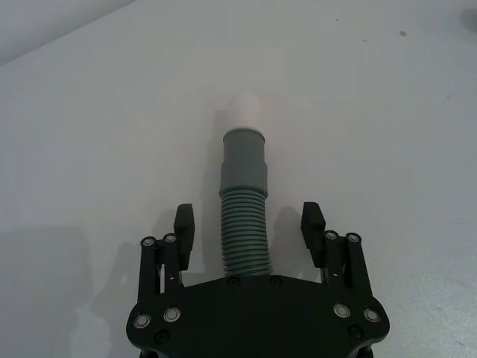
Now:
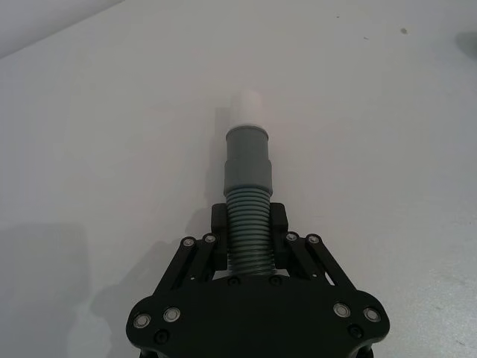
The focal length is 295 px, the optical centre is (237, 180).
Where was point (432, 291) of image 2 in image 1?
[432, 292]
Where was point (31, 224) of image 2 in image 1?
[33, 224]
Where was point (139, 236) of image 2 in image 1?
[140, 236]
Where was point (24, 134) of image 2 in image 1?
[27, 136]
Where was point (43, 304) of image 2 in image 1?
[45, 304]
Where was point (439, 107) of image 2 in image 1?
[438, 109]
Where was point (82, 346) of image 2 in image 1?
[83, 346]
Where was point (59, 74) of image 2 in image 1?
[61, 78]
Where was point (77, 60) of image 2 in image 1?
[79, 63]
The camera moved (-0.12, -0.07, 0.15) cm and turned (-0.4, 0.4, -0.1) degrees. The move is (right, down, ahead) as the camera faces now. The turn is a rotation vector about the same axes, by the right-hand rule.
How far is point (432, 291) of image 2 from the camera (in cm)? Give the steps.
In image 1: (432, 292)
Lens distortion: small
Corrected for the turn = (432, 292) rotated by (0.4, -0.4, 0.1) degrees = (428, 289)
Shift in x = 428 − 432 = -4 px, too small to triangulate
Depth ≈ 16.6 cm
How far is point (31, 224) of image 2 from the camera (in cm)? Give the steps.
In image 1: (33, 224)
Lens distortion: small
Corrected for the turn = (33, 224) rotated by (0.4, -0.4, 0.1) degrees = (30, 222)
Shift in y = 222 − 224 = -2 px, too small to triangulate
Depth ≈ 15.7 cm
